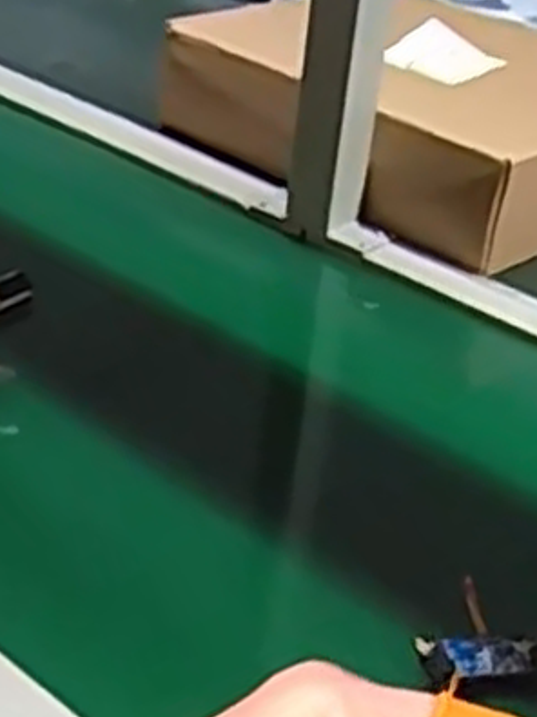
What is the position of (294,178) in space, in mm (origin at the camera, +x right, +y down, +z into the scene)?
(18, -120, 846)

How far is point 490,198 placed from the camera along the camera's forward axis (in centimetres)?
80.1

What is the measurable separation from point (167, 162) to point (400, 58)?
0.619 feet

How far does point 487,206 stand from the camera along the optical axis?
2.635 ft

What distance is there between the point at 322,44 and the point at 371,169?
0.297 feet

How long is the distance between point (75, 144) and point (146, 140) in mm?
55

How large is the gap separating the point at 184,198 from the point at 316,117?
0.441 feet

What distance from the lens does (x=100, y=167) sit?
959 mm

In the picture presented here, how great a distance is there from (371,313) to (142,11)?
0.757 m

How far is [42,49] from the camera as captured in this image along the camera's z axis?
147.6 cm

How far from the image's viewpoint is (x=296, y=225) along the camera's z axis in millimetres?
857

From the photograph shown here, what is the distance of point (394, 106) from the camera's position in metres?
0.848

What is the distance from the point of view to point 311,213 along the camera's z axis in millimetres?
845

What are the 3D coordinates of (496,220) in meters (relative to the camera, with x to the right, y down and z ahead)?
(0.146, -0.088, 0.809)

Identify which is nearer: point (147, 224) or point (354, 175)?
point (354, 175)

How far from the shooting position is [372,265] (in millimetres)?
821

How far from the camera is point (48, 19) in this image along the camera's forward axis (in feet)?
4.787

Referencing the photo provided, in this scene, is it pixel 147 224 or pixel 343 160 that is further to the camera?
pixel 147 224

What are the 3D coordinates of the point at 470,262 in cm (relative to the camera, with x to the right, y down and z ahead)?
(13.2, -6.2, 82.0)

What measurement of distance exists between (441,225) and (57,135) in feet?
1.080
